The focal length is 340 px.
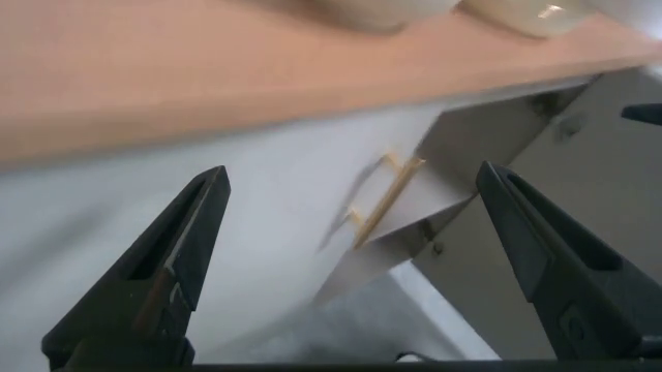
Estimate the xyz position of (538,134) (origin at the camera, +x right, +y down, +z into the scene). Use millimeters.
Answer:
(390, -103, 630)

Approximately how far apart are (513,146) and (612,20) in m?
0.26

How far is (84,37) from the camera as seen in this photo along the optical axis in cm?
14.6

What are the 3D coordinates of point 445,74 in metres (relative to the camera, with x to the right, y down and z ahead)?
(0.081, -0.081, 0.236)

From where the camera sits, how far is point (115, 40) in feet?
0.50

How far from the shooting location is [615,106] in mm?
526

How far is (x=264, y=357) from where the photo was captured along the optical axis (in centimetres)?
80.5

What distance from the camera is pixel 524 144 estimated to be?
0.65 m

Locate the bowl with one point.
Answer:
(383, 8)

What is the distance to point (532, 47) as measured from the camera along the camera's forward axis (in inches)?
12.30

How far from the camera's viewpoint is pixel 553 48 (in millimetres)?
329

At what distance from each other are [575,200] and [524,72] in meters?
0.45

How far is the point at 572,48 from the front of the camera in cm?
34.9

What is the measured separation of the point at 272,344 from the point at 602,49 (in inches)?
32.90
